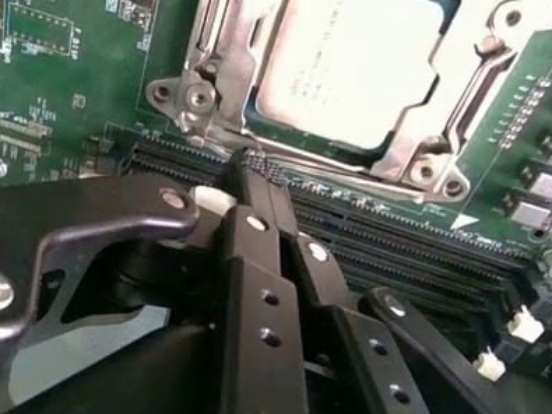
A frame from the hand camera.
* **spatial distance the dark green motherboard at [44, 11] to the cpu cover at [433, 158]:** 12.2 cm
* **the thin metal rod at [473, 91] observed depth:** 15.6 cm
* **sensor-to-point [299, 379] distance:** 7.8 cm
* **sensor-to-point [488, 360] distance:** 19.1 cm
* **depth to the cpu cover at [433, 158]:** 16.6 cm
